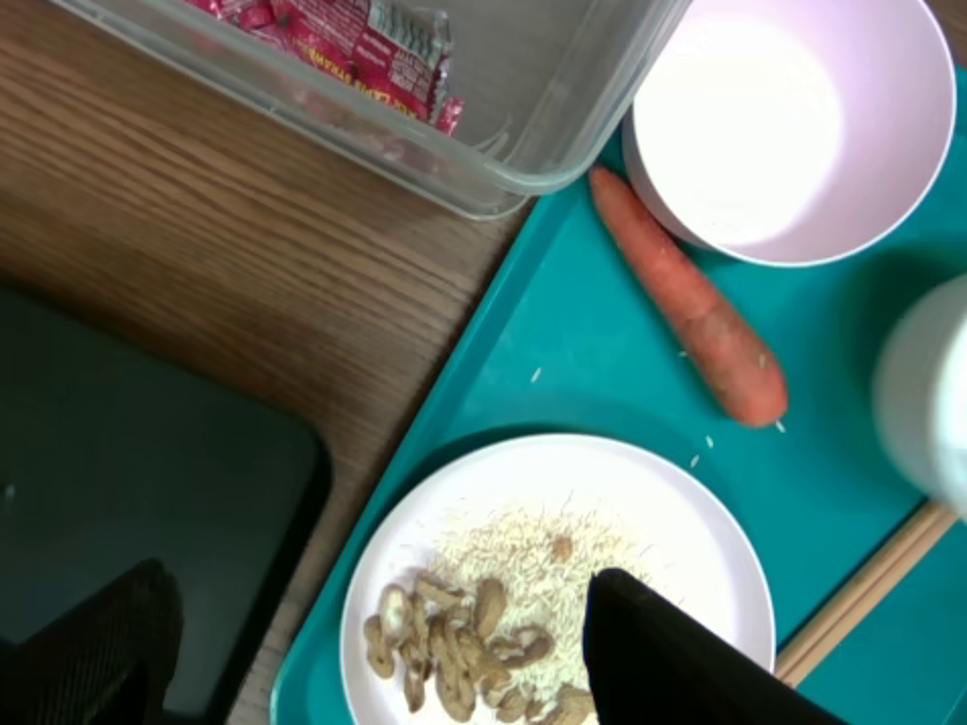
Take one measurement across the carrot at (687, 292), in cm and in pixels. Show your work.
True span ≈ 2.2 cm
Edges: (661, 312), (707, 279)
Apparent span = √((707 − 661)² + (312 − 279)²) = 57 px
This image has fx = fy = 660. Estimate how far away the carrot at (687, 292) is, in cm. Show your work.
Distance from the camera = focal length × true span ÷ apparent span = 660 × 2.2 ÷ 57 = 25.5 cm
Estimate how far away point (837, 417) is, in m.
0.295
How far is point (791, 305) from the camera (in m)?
0.292
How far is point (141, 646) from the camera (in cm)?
8.1
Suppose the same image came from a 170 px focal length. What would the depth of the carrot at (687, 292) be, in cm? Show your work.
Distance from the camera = focal length × true span ÷ apparent span = 170 × 2.2 ÷ 57 = 6.6 cm
